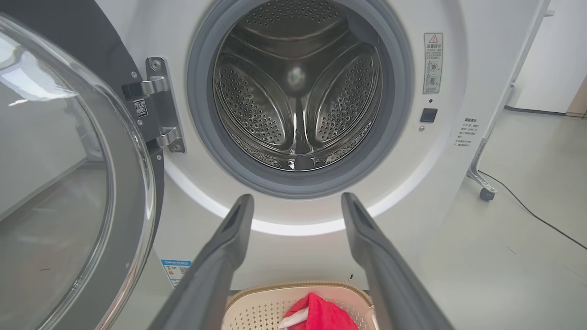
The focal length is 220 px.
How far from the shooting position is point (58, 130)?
166 millimetres

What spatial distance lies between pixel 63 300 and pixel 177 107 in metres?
0.26

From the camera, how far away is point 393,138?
340 mm

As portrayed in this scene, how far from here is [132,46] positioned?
0.883 ft

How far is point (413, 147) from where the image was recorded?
0.35 m

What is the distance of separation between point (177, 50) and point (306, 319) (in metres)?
0.47

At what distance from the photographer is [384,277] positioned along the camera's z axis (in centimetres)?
6.2

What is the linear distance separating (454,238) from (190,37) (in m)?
1.01

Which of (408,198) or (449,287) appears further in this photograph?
(449,287)

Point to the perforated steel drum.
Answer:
(297,91)

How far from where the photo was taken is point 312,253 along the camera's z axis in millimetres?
464

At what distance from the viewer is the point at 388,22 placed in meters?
0.27

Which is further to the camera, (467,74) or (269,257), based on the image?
(269,257)

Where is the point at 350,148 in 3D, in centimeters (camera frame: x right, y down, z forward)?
(9.4, -4.5, 37.1)

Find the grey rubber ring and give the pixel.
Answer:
(201, 91)

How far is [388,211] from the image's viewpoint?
40.3 cm

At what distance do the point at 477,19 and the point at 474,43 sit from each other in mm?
26

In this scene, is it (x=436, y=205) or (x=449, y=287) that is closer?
(x=436, y=205)

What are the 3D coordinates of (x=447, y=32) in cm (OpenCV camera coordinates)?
(19.3, -17.9, 26.8)
